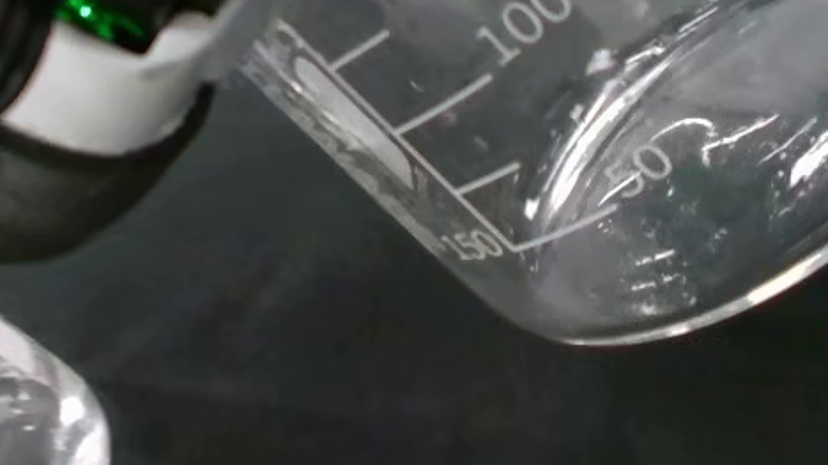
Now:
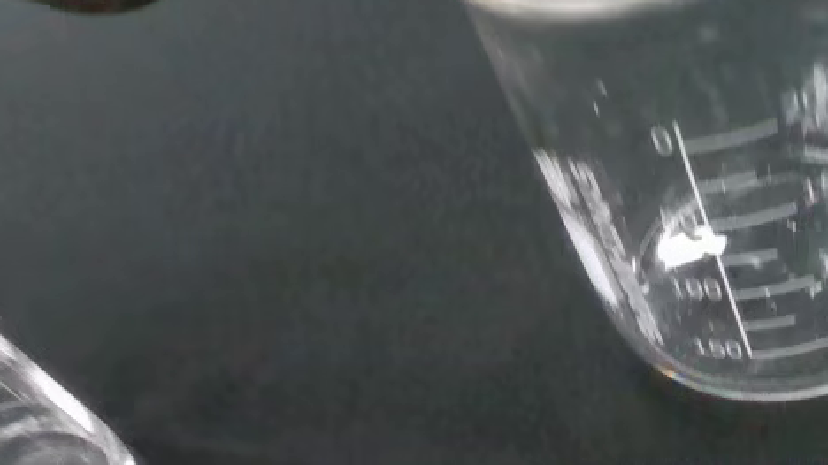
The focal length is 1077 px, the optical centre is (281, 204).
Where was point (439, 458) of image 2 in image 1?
[476, 387]
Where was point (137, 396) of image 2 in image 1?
[110, 333]
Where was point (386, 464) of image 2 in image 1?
[406, 398]
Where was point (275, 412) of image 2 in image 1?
[269, 341]
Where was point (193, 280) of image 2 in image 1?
[183, 190]
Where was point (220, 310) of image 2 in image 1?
[211, 222]
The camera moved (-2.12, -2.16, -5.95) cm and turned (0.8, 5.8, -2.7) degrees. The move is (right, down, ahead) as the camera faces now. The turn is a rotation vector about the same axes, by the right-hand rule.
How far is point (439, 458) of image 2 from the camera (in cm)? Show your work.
Match in image 1: (476, 387)
Lens distortion: small
Without the rotation = (476, 387) rotated by (-0.8, -5.8, 2.7) degrees = (356, 406)
Disparity in x = 356 - 439 = -83 px
Pixels from centre = 356 - 281 = 75 px
Depth = (focal length · move right - pixels from centre · move ahead) / disparity = (1077 · (-2.12) - 75 · (-5.95)) / (-83) = (-2283.24 - (-446.25)) / (-83) = -1836.99 / (-83) = 22.1 cm
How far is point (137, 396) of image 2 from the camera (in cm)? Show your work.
Match in image 1: (110, 333)
Lens distortion: small
Without the rotation = (110, 333) rotated by (-0.8, -5.8, 2.7) degrees = (-11, 340)
Disparity in x = -11 - 137 = -148 px
Pixels from centre = -11 - 281 = -292 px
Depth = (focal length · move right - pixels from centre · move ahead) / disparity = (1077 · (-2.12) - (-292) · (-5.95)) / (-148) = (-2283.24 - 1737.4) / (-148) = -4020.64 / (-148) = 27.2 cm
